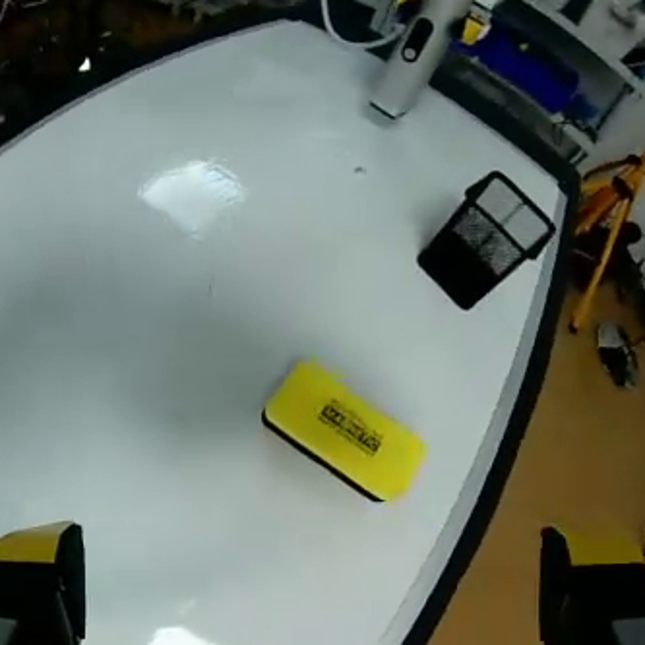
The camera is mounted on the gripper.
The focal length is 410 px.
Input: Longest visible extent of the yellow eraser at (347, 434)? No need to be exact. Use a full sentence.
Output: Tip to tip, the yellow eraser at (347, 434) measures about 109 millimeters.
